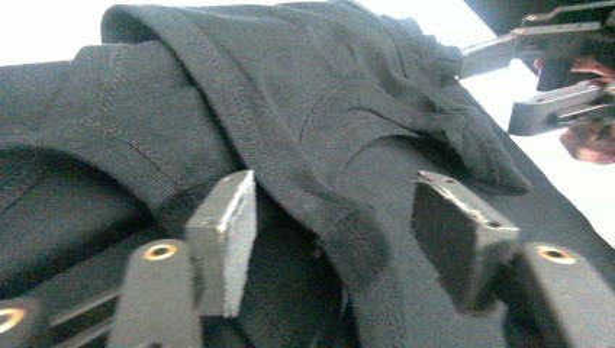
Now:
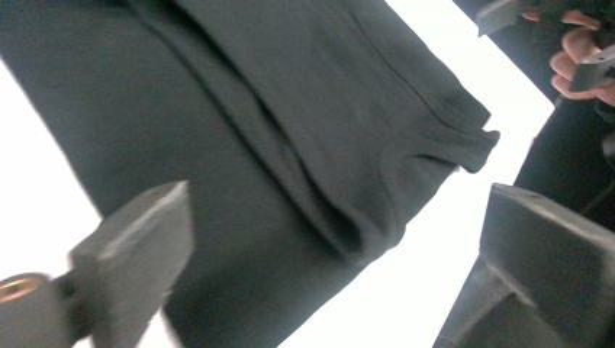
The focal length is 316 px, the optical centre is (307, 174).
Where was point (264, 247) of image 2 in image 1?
out of view
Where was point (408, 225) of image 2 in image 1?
out of view
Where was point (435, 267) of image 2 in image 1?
out of view
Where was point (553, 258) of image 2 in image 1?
on the gripper
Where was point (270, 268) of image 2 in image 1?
out of view
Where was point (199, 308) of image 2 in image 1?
out of view
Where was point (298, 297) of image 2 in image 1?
out of view
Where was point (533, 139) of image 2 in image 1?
out of view
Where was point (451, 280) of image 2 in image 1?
out of view
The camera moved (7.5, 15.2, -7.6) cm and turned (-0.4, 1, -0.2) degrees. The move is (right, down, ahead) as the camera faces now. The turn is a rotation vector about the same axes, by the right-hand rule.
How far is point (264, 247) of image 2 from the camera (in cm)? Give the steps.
Same point in image 1: out of view, so can't triangulate
Depth by eye ≈ 15.1 cm
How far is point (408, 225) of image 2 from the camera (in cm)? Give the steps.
Same point in image 1: out of view, so can't triangulate
Depth by eye ≈ 21.3 cm
